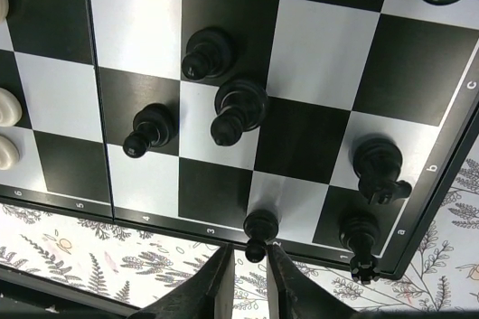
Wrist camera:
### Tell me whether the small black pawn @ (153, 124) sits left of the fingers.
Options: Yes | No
Yes

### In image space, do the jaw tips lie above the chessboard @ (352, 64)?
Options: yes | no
no

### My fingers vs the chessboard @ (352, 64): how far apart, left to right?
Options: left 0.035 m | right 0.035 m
right 0.035 m

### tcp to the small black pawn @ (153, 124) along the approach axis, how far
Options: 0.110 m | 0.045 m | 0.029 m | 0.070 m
0.029 m

